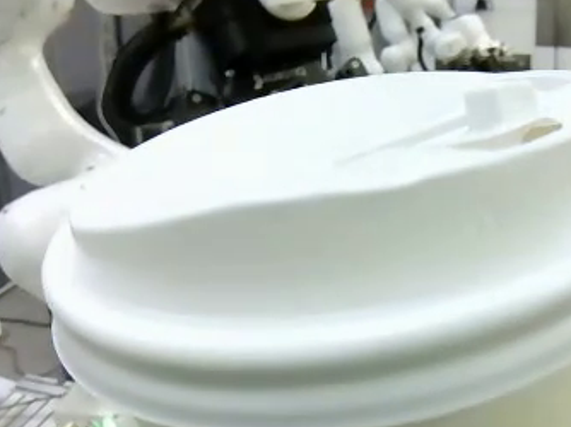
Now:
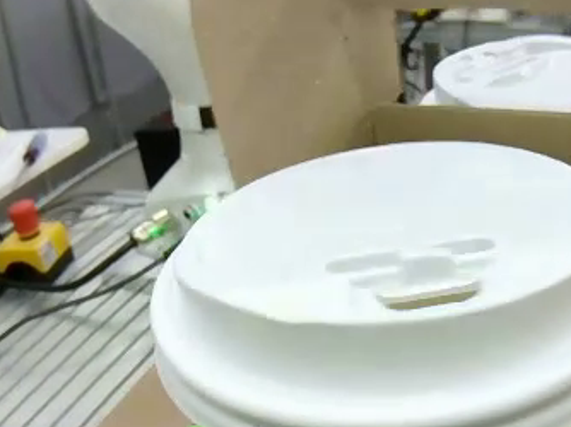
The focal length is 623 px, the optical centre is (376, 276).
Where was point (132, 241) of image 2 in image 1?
out of view
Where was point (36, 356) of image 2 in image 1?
out of view
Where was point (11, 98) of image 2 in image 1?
out of view
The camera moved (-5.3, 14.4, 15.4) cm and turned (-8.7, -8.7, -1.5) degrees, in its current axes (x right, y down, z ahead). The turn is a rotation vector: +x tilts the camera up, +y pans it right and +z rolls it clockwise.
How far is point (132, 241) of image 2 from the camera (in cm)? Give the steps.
In image 1: out of view, so can't triangulate
Estimated depth ~ 66.4 cm
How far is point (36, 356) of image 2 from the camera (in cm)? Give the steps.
In image 1: out of view, so can't triangulate
Estimated depth ~ 60.3 cm
